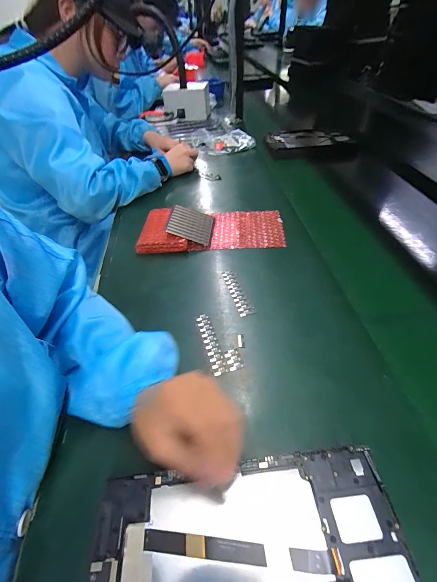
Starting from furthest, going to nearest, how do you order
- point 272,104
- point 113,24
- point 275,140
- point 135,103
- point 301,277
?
1. point 272,104
2. point 135,103
3. point 275,140
4. point 113,24
5. point 301,277

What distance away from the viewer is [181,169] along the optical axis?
2.423 feet

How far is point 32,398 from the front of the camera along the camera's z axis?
26.7 cm

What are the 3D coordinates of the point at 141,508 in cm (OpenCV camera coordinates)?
(-6.6, 18.6, 24.5)

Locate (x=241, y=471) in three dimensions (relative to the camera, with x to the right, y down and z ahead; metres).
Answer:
(0.021, 0.161, 0.256)

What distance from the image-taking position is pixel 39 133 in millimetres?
607

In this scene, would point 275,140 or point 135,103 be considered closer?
point 275,140

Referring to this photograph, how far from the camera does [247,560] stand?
0.711 ft

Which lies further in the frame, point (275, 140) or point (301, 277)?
point (275, 140)

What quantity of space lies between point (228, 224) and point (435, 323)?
0.36 m

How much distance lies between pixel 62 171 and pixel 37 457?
54.7 centimetres

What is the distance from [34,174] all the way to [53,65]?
0.791 feet

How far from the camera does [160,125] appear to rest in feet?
3.39

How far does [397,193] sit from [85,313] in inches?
26.02

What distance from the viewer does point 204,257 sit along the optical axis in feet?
1.67

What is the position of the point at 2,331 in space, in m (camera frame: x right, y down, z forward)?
(-0.182, 0.034, 0.243)

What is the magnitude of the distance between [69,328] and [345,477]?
0.32 m

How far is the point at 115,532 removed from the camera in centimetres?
23.5

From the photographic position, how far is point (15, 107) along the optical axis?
23.18 inches

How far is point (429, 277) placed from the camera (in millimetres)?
555

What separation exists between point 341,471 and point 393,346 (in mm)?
195

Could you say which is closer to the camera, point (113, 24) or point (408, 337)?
point (408, 337)

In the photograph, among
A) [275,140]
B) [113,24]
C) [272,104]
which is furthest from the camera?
[272,104]
